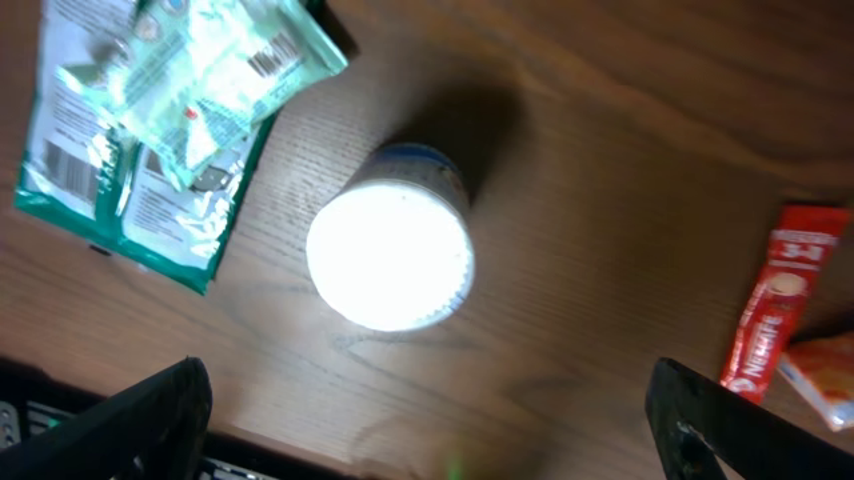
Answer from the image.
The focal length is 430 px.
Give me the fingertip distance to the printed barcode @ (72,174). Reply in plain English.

The separation between the fingertips and the printed barcode @ (72,174) measures 29.9 centimeters.

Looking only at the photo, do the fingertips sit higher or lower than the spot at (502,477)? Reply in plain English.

The fingertips are higher in the photo.

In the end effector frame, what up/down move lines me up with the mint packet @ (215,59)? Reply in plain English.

The up/down move of the end effector in its own frame that lines it up with the mint packet @ (215,59) is 6.3 centimeters up.

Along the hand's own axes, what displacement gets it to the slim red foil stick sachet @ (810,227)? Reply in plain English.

In the end effector's own frame, reaching the slim red foil stick sachet @ (810,227) takes a move of 23.0 centimeters right, 2.9 centimeters down and 16.5 centimeters forward.

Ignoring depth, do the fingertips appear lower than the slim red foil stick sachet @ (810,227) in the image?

Yes.

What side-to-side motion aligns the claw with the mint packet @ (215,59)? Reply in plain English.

Compared with the fingertips, the mint packet @ (215,59) sits off to the side by 10.6 centimeters left.

